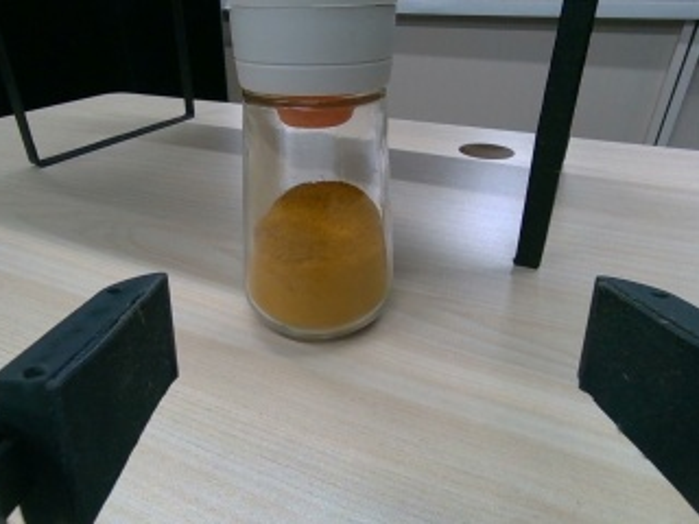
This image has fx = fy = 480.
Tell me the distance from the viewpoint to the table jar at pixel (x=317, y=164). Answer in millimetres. 197 mm.
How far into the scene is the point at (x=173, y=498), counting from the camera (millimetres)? 160 mm from the camera.
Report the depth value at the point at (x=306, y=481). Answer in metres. It's about 0.168 m away.
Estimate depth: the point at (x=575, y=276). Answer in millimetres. Roughly 293 mm from the viewpoint.
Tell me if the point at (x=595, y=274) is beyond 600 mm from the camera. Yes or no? no
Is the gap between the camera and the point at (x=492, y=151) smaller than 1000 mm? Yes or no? yes
